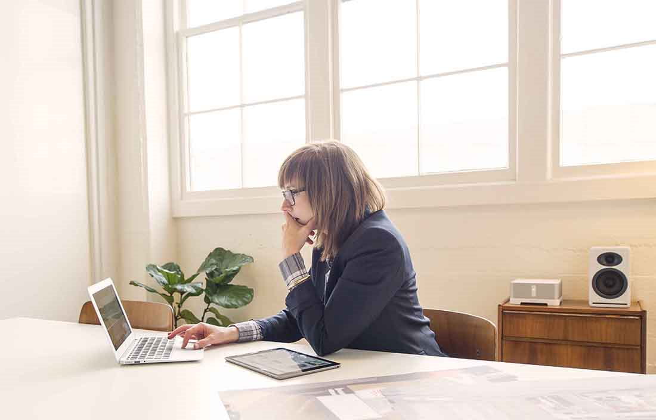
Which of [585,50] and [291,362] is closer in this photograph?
[291,362]

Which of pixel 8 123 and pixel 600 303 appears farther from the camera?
pixel 8 123

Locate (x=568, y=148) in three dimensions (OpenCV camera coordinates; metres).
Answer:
(1.21, -0.31, 2.71)

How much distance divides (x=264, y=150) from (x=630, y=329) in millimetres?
2419

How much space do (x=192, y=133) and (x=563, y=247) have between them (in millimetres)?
2679

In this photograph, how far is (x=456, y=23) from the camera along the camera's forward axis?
9.82 feet

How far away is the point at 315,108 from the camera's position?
3.37 meters

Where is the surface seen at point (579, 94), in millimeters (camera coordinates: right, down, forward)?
(1260, -578, 2688)

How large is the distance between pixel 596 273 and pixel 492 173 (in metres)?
0.75

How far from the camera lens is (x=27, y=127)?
3.38 meters

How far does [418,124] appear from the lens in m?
3.11

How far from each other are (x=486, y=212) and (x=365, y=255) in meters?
1.55

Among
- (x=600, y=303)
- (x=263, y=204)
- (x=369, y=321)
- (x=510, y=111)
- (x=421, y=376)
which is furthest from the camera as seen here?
(x=263, y=204)

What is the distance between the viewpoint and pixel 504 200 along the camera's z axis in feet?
9.02

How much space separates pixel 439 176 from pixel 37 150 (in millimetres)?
2534

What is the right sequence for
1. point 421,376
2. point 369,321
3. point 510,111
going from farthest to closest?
point 510,111 → point 369,321 → point 421,376

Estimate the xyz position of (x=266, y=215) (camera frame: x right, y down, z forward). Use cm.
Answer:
(-41, 4, 357)

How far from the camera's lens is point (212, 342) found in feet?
4.96

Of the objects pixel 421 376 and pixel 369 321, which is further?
pixel 369 321

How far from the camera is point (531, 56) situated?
8.92ft

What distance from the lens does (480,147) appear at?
9.59 ft

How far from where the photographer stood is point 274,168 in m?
3.65

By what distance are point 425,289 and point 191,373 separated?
6.35ft
